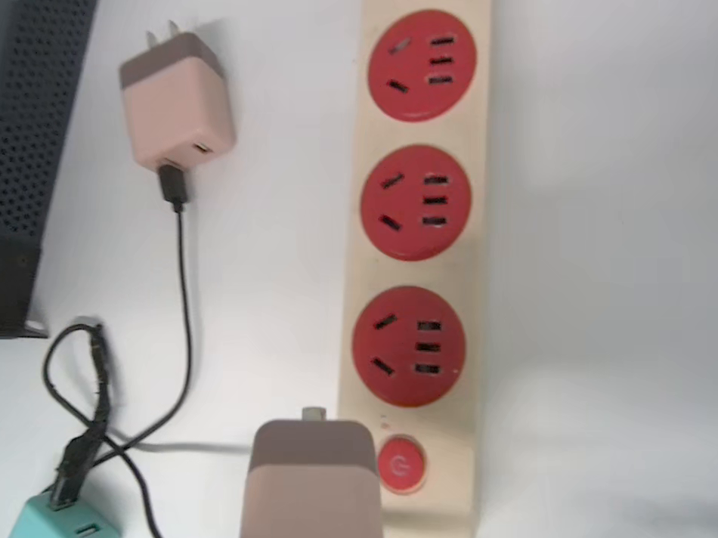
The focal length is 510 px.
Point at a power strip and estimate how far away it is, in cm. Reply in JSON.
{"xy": [418, 194], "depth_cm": 17.0}
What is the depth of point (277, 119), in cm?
22.7
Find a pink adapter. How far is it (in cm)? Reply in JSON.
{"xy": [176, 90], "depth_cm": 21.6}
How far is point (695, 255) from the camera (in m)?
0.167
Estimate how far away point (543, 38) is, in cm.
19.1
